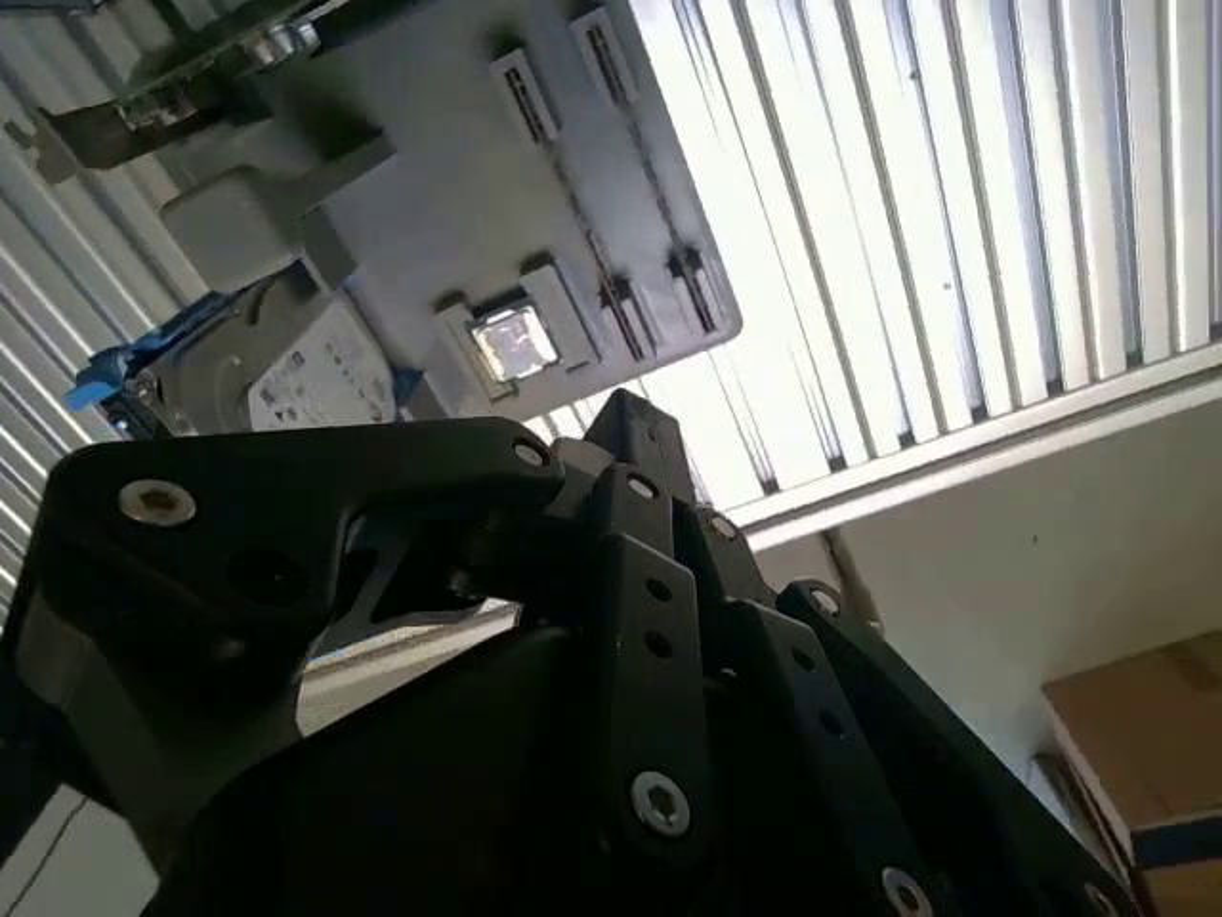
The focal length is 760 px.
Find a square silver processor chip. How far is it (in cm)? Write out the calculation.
Position in the image: (516, 344)
Edge pixels: (498, 311), (530, 375)
Size in the image = √((530 - 498)² + (375 - 311)²) = 72 px
True size ≈ 3.4 cm
Depth = focal length · true size / size in the image = 760 · 3.4 / 72 = 35.9 cm
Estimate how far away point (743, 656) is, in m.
0.093
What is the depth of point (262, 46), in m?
0.250
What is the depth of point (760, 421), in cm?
40.8
